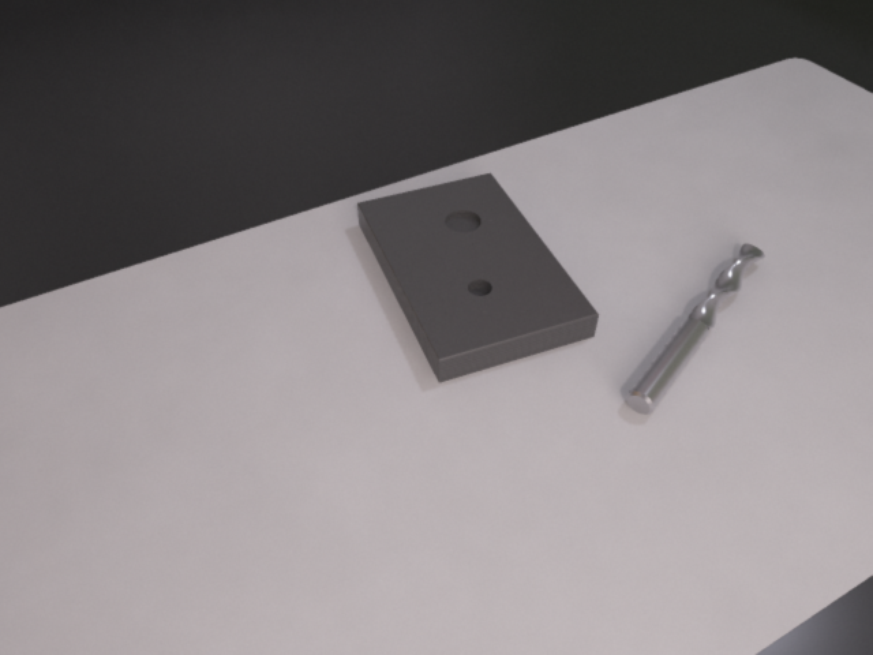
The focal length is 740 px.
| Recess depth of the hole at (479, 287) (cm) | 0.5 centimetres |
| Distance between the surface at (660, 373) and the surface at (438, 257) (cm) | 10.9 centimetres |
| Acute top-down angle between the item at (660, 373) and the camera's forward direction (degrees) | 38 deg |
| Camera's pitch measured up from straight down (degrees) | 44 deg |
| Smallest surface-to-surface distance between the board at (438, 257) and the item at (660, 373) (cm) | 2.8 centimetres |
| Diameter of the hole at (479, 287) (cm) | 1.1 centimetres |
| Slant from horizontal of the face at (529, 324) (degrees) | 0 deg |
